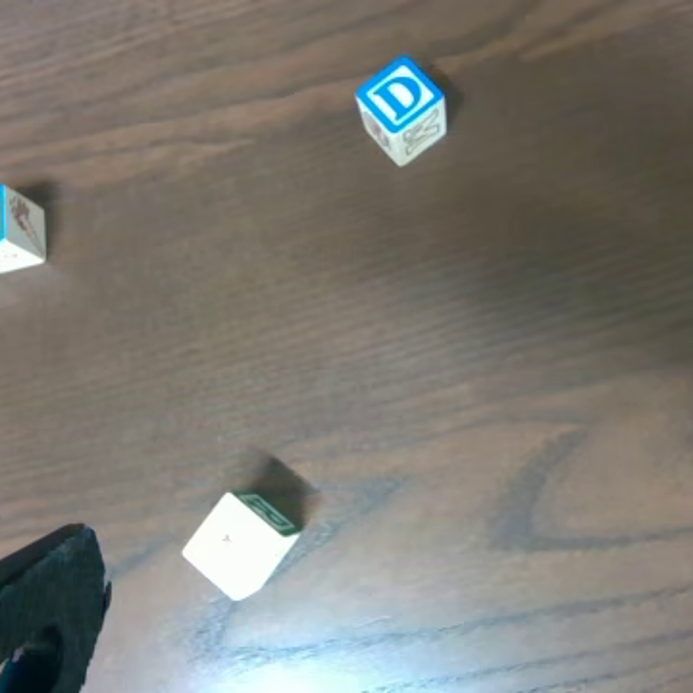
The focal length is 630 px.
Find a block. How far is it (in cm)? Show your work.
Location: (399, 99)
Edges: (376, 75), (430, 145)
Size in pixels = sqrt((430 - 376)^2 + (145 - 75)^2) = 88 px
Real size: about 4.0 cm
Depth = focal length * real size / size in pixels = 630 * 4.0 / 88 = 28.6 cm
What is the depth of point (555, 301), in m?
0.279
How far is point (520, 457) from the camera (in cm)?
26.7
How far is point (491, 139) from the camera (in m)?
0.299
